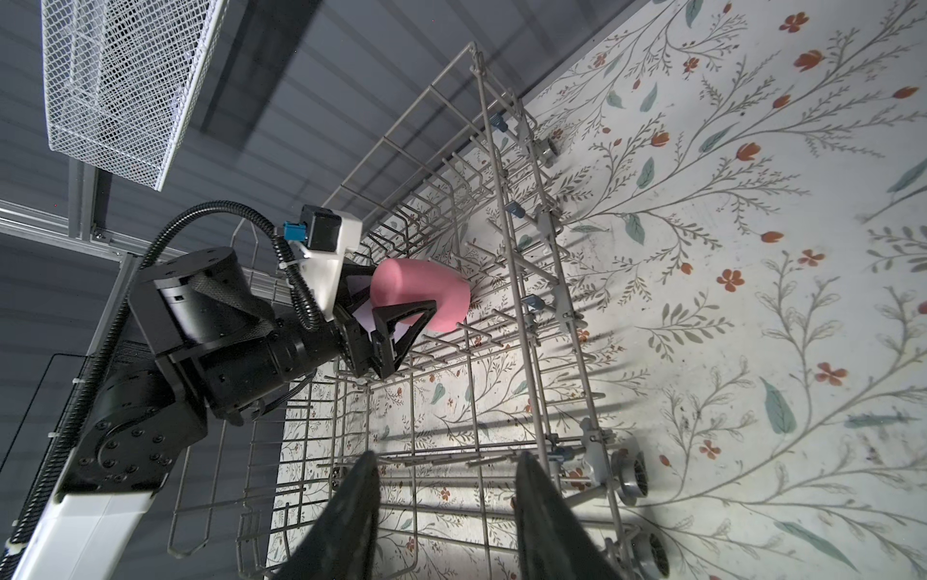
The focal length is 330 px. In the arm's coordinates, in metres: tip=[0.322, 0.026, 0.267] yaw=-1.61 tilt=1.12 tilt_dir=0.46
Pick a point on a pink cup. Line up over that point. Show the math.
Pink cup: at (421, 284)
Spot straight below the gripper: (666, 452)
Error right in the picture ≈ -0.163 m
Error up in the picture ≈ 0.154 m
Picture right, in the arm's axes = (cos(yaw), sin(yaw)) = (cos(-1.61), sin(-1.61)) = (-0.039, -0.999)
Picture up, in the arm's axes = (-sin(yaw), cos(yaw)) = (0.999, -0.039)
Move = error right · picture right + error up · picture up = -0.163 · (-0.039, -0.999) + 0.154 · (0.999, -0.039) = (0.160, 0.157) m
New position = tip + move = (0.322, 0.026) + (0.160, 0.157) = (0.482, 0.183) m
Length of the move = √(0.160² + 0.157²) = 0.224 m
Already lined up (within 0.02 m)? 0.224 ≥ 0.02, so no
